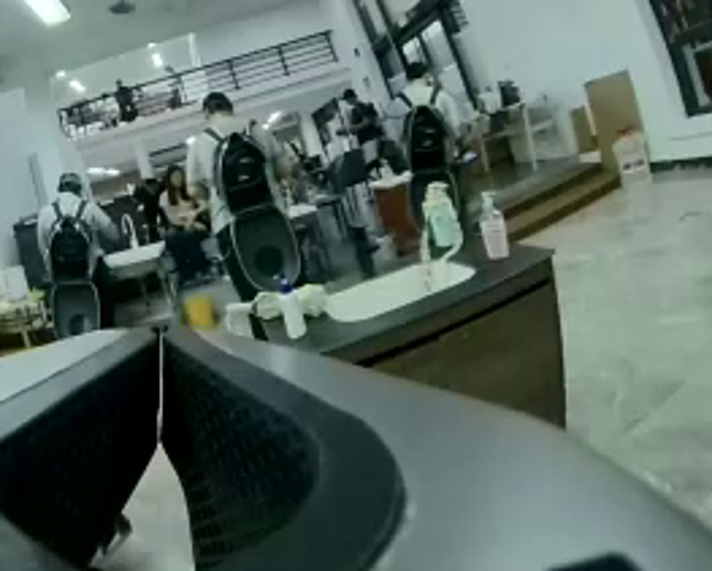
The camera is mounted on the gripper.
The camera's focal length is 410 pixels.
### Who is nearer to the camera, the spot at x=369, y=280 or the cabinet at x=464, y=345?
cabinet at x=464, y=345

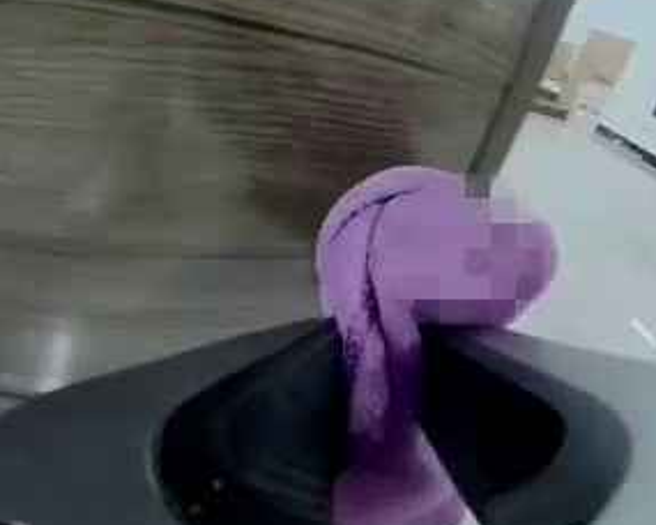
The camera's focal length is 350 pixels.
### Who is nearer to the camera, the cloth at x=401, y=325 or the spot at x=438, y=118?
cloth at x=401, y=325

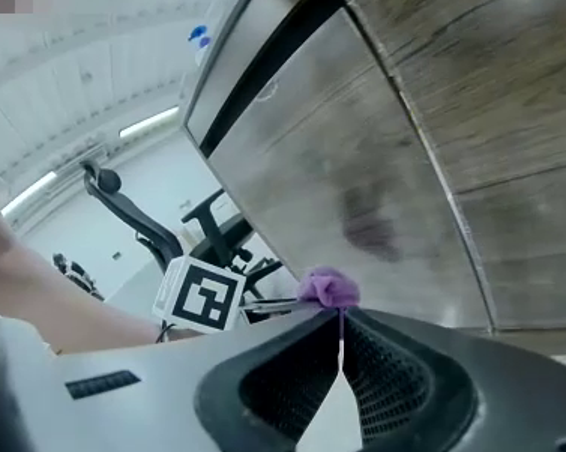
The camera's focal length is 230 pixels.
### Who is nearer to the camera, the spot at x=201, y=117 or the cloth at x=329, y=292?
cloth at x=329, y=292

